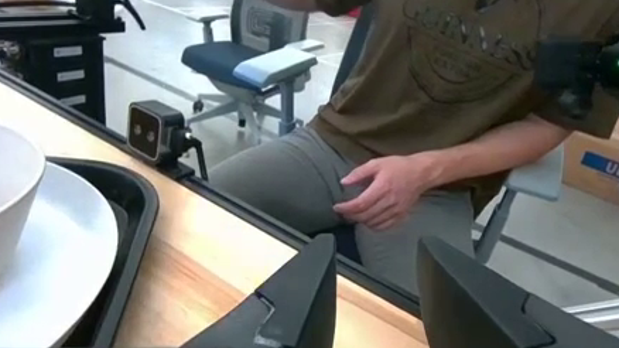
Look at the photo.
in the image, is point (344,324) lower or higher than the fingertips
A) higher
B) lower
B
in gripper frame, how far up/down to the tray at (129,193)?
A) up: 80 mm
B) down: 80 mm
B
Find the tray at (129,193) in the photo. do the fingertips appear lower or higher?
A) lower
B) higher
A
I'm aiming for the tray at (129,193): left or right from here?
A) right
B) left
B
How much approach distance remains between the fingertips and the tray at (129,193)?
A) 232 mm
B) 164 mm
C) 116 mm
A
